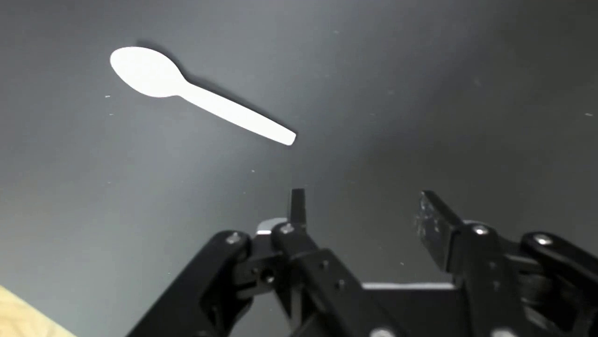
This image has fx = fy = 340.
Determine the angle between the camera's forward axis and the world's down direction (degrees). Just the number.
29
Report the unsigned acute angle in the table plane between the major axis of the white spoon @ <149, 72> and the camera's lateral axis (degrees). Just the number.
16
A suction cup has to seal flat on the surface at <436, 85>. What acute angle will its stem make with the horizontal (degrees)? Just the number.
90
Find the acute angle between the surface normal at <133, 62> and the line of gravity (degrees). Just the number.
1
